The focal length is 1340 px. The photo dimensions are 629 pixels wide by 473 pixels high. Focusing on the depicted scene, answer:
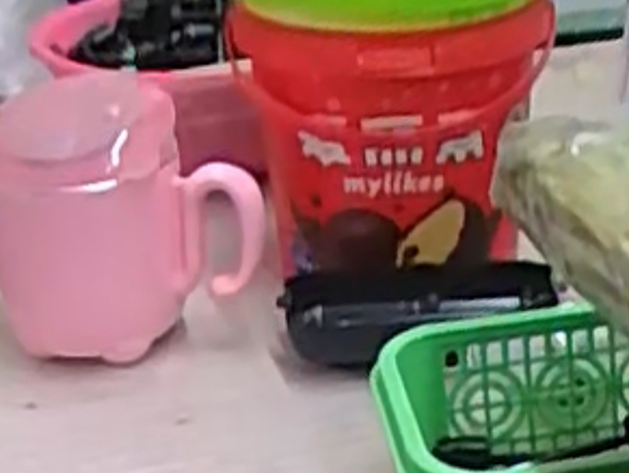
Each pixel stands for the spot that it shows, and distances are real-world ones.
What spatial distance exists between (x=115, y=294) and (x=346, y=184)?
0.336 ft

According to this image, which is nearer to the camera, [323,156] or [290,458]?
[290,458]

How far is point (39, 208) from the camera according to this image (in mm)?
513

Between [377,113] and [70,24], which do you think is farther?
[70,24]

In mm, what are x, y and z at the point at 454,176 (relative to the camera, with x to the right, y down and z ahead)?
(56, -24, 533)

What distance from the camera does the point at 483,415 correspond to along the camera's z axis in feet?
1.435

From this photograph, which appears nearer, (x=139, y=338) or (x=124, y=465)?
(x=124, y=465)

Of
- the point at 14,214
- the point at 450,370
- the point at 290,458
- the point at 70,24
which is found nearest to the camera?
the point at 450,370

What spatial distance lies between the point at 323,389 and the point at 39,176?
13.3 cm

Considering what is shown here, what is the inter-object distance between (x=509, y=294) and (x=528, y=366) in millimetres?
107

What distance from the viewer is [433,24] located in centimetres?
52.0

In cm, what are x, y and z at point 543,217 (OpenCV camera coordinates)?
(5.8, -0.5, 33.8)

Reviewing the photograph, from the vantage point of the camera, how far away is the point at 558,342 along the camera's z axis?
17.13 inches

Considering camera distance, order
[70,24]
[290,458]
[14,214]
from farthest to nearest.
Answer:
1. [70,24]
2. [14,214]
3. [290,458]

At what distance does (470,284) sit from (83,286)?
0.512ft

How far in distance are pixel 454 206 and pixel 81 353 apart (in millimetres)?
168

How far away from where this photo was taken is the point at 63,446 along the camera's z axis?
488 mm

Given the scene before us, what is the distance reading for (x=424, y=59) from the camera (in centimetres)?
50.3

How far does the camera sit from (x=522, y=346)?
431mm

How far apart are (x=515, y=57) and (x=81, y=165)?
0.567ft

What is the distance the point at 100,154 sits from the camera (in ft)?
1.616

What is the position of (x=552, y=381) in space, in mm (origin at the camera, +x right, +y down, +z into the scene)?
(79, 48, 440)

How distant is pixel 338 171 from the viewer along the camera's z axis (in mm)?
537
